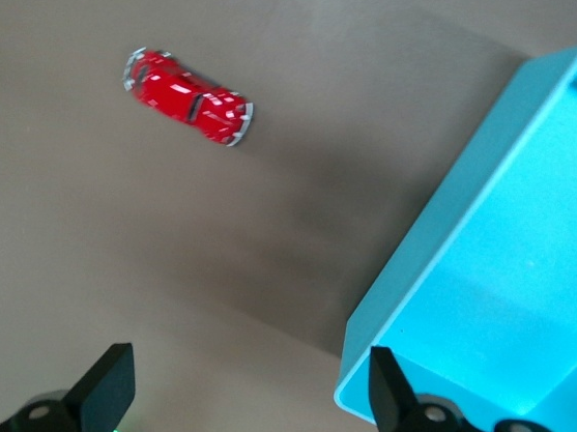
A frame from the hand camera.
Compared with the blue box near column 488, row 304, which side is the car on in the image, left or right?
left
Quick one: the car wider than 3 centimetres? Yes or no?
yes
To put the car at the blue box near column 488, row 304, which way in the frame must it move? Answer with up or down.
down
